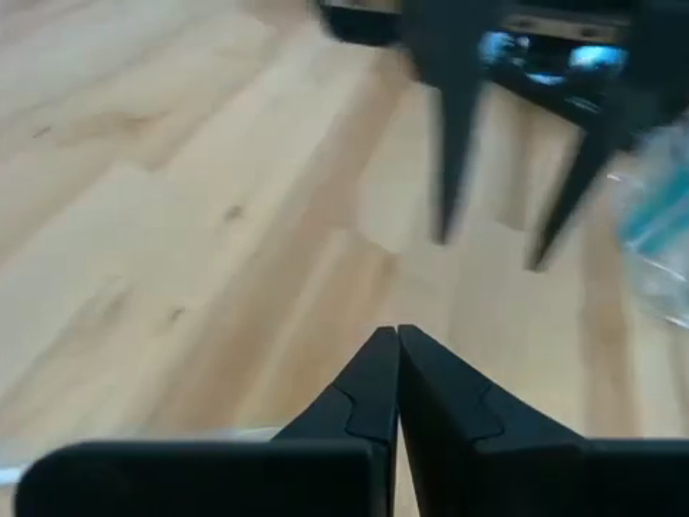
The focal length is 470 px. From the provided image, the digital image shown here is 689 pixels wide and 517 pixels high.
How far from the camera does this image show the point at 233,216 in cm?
28.0

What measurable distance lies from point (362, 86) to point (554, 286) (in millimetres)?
233

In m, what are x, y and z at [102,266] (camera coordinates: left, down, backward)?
(0.122, 0.004, -0.236)

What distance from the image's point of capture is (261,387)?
224mm

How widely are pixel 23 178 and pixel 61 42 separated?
0.132 m

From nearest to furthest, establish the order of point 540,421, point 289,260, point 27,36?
point 540,421 → point 289,260 → point 27,36

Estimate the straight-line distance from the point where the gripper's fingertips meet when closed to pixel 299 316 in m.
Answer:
0.149

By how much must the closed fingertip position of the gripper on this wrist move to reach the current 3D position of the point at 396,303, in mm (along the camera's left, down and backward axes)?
(-18, 7, -169)

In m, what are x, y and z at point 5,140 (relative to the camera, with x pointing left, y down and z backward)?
(0.190, -0.066, -0.264)

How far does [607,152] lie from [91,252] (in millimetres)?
233

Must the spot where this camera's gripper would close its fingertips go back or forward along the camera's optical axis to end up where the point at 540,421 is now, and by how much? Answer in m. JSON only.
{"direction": "back", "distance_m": 0.047}

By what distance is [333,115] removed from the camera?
1.220ft

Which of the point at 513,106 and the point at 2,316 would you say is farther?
the point at 513,106

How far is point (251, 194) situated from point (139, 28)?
184 millimetres

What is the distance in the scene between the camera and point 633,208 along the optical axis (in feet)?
1.316

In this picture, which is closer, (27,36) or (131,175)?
(131,175)

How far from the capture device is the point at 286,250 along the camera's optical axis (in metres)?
0.277

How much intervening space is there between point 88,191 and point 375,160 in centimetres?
19.4

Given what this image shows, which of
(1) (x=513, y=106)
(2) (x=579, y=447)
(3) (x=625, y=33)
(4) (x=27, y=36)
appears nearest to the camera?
(2) (x=579, y=447)

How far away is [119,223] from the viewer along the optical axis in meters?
0.254

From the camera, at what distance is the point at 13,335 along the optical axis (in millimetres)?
205

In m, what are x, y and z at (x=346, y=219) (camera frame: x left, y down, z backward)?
(-0.002, -0.026, -0.308)

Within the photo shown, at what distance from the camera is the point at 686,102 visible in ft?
0.443

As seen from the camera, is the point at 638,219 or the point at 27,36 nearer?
the point at 27,36

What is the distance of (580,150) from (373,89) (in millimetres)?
304

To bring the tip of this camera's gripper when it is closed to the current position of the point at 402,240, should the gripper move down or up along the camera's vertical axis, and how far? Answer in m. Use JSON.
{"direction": "up", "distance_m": 0.032}

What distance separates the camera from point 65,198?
25.3 centimetres
